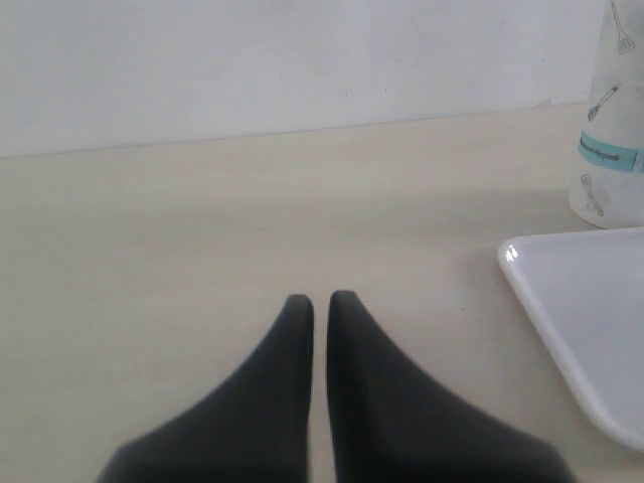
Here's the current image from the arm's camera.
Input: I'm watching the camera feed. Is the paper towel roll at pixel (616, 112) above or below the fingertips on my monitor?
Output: above
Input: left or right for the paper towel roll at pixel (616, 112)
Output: right
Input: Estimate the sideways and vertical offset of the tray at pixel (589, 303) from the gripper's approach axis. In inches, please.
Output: right 7.4in, down 4.2in
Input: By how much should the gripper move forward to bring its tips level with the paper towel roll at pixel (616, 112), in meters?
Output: 0.297m
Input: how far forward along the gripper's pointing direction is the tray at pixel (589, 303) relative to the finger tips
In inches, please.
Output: 8.2in
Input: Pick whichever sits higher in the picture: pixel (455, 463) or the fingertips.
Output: the fingertips
